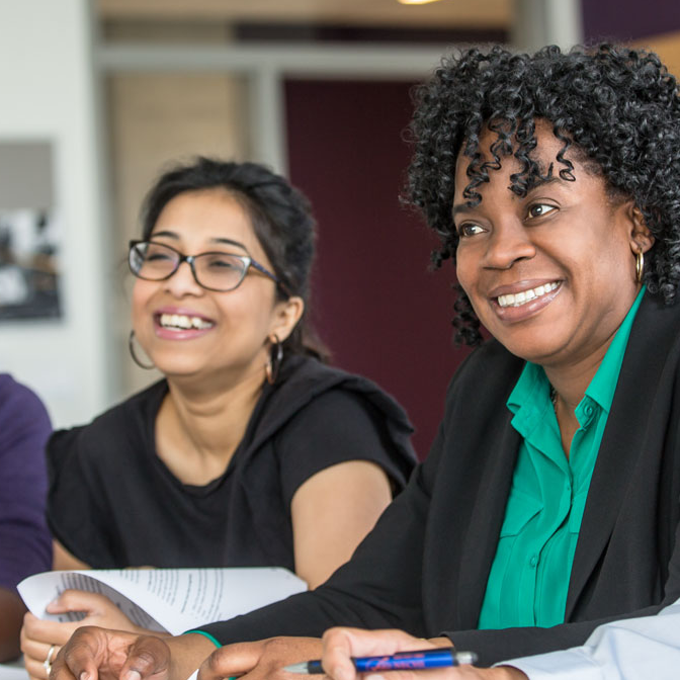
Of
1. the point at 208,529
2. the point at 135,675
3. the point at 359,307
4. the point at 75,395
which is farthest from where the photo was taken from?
the point at 359,307

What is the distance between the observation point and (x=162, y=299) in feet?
7.84

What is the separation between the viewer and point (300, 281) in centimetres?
253

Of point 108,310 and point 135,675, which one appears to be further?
point 108,310

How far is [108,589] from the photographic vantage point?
1.86m

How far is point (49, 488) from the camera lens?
7.92ft

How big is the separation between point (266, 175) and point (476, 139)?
932 mm

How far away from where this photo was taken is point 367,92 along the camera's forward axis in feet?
18.6

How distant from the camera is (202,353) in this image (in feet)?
7.71

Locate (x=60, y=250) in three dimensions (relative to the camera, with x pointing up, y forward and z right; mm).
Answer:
(344, 4965, -1075)

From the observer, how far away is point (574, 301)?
1594 mm

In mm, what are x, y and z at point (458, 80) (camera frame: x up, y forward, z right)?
(349, 1727, 160)

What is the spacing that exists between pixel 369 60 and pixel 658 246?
4084 millimetres

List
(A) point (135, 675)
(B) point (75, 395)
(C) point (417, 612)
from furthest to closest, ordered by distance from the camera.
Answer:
(B) point (75, 395) → (C) point (417, 612) → (A) point (135, 675)

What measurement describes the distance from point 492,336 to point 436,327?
13.5ft

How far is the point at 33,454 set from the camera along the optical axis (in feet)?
8.11

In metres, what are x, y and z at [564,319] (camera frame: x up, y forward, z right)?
(0.03, 1.60, 0.28)

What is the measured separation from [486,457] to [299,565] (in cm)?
48

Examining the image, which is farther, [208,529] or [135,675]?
[208,529]

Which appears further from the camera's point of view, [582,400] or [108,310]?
[108,310]

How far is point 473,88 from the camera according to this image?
168 cm

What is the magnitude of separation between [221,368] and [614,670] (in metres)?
1.30

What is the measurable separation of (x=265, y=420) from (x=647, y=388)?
3.08ft
